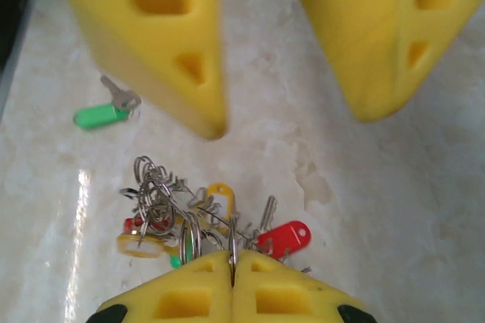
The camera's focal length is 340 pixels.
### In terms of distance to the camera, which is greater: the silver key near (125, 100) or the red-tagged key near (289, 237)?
The silver key.

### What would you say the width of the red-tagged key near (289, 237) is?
About 2.2 centimetres.

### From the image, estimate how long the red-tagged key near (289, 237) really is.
About 4.0 centimetres.

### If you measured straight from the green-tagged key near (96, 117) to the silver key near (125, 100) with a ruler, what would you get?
About 3.2 centimetres.

